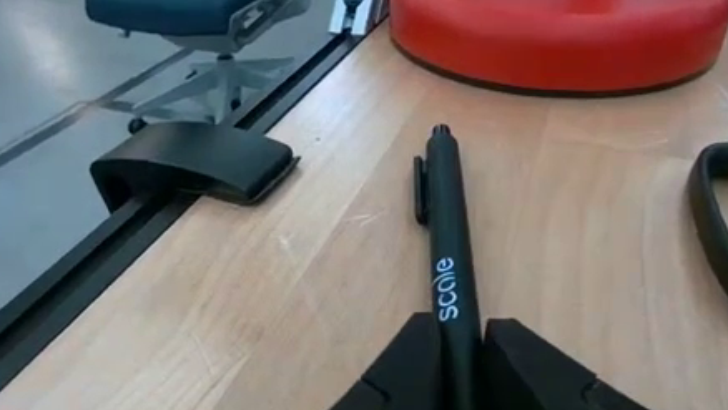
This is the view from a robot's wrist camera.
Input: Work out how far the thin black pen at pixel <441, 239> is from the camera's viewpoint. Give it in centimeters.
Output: 12.3
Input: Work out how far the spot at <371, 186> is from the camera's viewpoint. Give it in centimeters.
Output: 15.9
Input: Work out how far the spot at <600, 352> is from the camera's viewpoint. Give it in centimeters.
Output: 10.8
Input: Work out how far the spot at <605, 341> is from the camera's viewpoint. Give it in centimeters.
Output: 11.0
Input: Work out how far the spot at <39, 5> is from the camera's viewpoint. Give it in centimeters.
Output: 269.6
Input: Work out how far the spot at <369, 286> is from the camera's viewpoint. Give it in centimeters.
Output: 12.8
